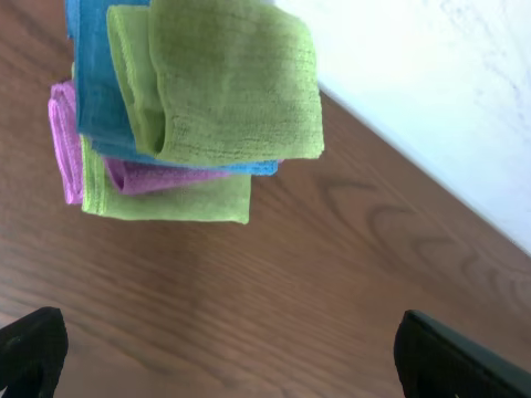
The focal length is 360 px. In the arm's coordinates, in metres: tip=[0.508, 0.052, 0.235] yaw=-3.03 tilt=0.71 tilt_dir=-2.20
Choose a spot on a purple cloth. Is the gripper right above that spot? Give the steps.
Purple cloth: at (137, 177)
Spot straight below the gripper: (82, 249)
Offset right in the image ~ 0.023 m
Offset up in the image ~ 0.057 m
Image right, in the arm's axes = (cos(yaw), sin(yaw)) = (cos(-3.03), sin(-3.03)) = (-0.994, -0.111)
Image up, in the arm's axes = (-sin(yaw), cos(yaw)) = (0.111, -0.994)
Move = offset right * image right + offset up * image up = 0.023 * (-0.994, -0.111) + 0.057 * (0.111, -0.994) = (-0.017, -0.059) m
Target = tip + move = (0.508, 0.052) + (-0.017, -0.059) = (0.491, -0.007) m
Length of the move = sqrt((-0.017)**2 + (-0.059)**2) = 0.061 m
Lined up (within 0.02 m)? 0.061 >= 0.02, so no
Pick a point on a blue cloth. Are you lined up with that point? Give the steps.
Blue cloth: at (103, 119)
Spot straight below the gripper: (82, 249)
Offset right in the image ~ -0.005 m, ignoring height (the point only appears right of the landing spot because of the viewpoint)
Offset up in the image ~ 0.088 m
Image right, in the arm's axes = (cos(yaw), sin(yaw)) = (cos(-3.03), sin(-3.03)) = (-0.994, -0.111)
Image up, in the arm's axes = (-sin(yaw), cos(yaw)) = (0.111, -0.994)
Move = offset right * image right + offset up * image up = -0.005 * (-0.994, -0.111) + 0.088 * (0.111, -0.994) = (0.015, -0.087) m
Target = tip + move = (0.508, 0.052) + (0.015, -0.087) = (0.523, -0.035) m
Length of the move = sqrt(0.015**2 + (-0.087)**2) = 0.088 m
Lined up (within 0.02 m)? 0.088 >= 0.02, so no
